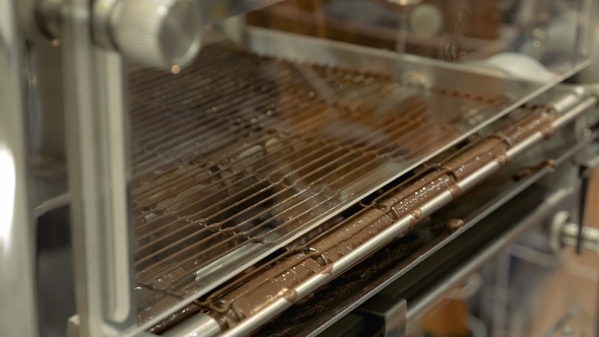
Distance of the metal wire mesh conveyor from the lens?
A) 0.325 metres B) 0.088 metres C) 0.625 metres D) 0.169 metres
C) 0.625 metres
